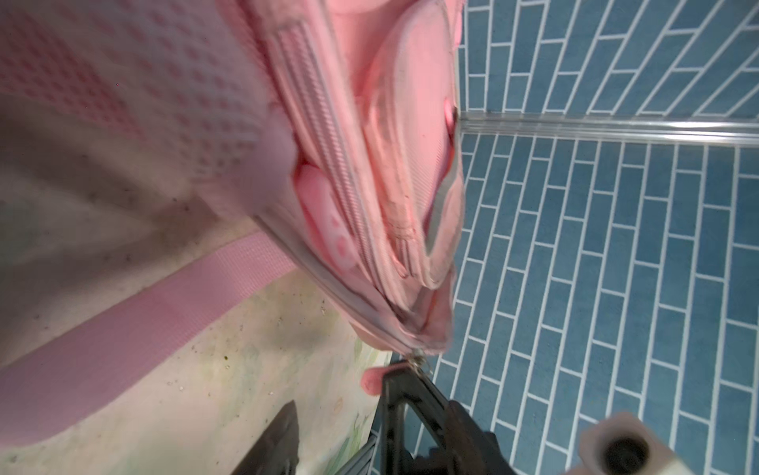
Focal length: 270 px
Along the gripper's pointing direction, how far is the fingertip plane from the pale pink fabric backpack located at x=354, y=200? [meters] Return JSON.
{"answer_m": 0.029}
